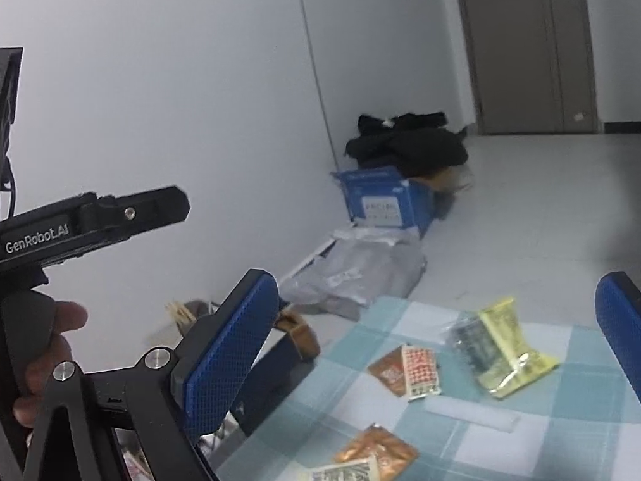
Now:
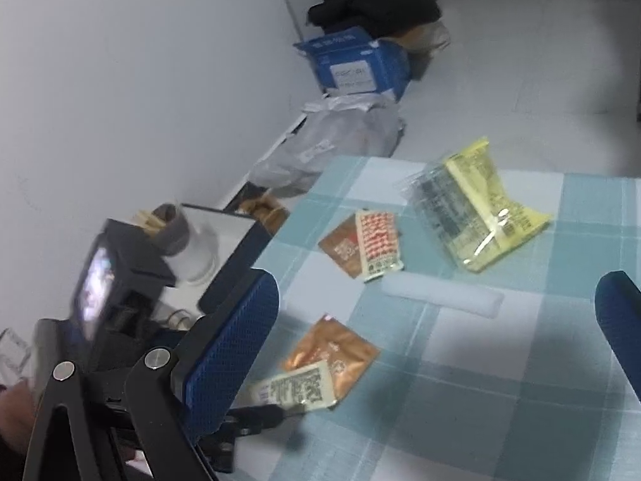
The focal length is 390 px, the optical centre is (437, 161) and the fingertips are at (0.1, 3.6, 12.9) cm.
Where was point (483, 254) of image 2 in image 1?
[506, 386]
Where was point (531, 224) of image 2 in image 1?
[545, 366]
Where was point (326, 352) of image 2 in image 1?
[375, 451]
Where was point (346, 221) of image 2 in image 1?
[392, 352]
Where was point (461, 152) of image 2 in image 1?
[492, 307]
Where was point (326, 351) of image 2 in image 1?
[374, 450]
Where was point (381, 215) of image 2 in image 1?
[423, 351]
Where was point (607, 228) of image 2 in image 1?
[605, 369]
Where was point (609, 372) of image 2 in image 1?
[598, 470]
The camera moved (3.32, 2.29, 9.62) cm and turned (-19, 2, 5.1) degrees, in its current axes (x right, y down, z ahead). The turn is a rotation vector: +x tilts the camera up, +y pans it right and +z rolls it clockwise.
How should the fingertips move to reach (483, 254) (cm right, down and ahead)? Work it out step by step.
Match in image 1: (506, 386)
Lens distortion: too large to triangulate
Depth by eye ≈ 28.8 cm
Right of the camera ≈ 3.5 cm
Down from the camera ≈ 7.1 cm
Offset = (right, down, depth) - fingertips = (3.5, 7.1, 28.8) - (0.1, 3.6, 12.9) = (3.4, 3.5, 15.9) cm
Between the fingers? no
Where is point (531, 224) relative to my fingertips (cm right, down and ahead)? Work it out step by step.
Match in image 1: (545, 366)
Lens distortion: too large to triangulate
Depth by eye ≈ 28.9 cm
Right of the camera ≈ 7.2 cm
Down from the camera ≈ 4.9 cm
Offset = (right, down, depth) - fingertips = (7.2, 4.9, 28.9) - (0.1, 3.6, 12.9) = (7.1, 1.3, 16.0) cm
Between the fingers? no
